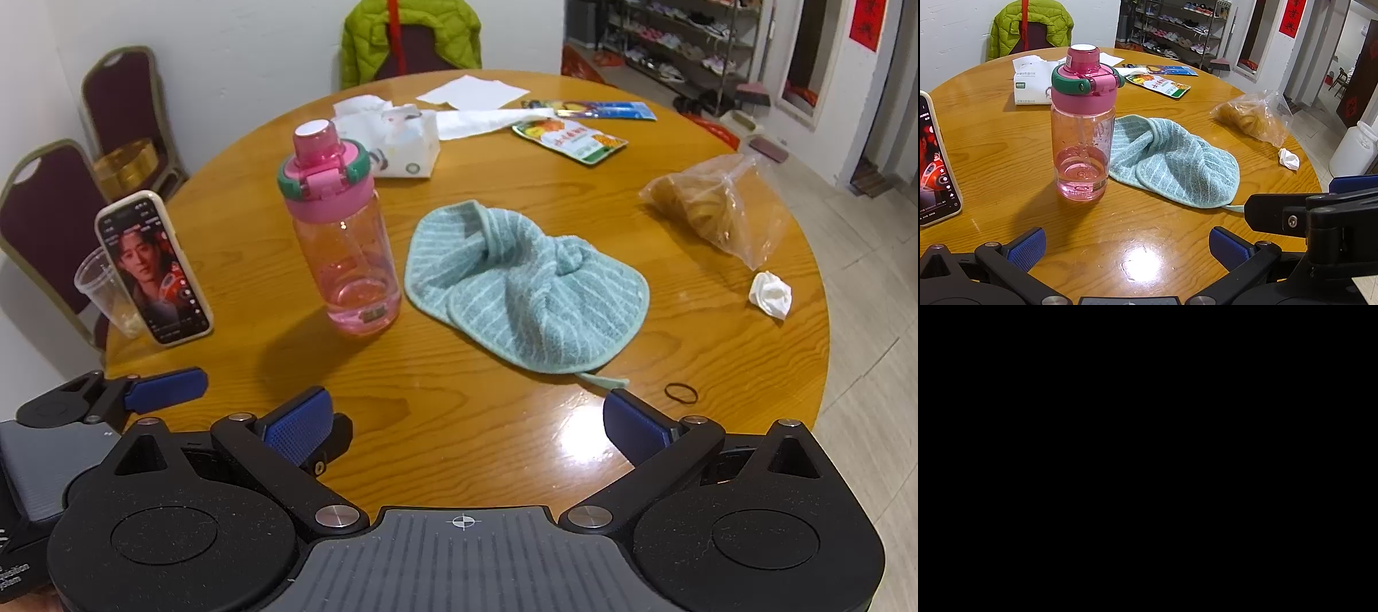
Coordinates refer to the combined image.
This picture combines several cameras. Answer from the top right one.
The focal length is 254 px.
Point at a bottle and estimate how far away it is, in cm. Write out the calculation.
Position in the image: (1082, 130)
Edges: (1050, 117), (1114, 128)
Span in pixels = sqrt((1114 - 1050)**2 + (128 - 117)**2) = 65 px
Physical span ~ 7.2 cm
Depth = focal length * physical span / span in pixels = 254 * 7.2 / 65 = 28.1 cm
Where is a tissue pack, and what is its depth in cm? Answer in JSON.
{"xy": [1030, 85], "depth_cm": 46.6}
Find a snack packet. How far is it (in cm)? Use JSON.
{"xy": [1159, 84], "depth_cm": 65.7}
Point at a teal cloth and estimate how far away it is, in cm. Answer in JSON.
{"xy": [1171, 160], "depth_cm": 39.1}
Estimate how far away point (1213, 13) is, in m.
2.46
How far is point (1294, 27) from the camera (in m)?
1.97
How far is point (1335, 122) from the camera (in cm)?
310.9
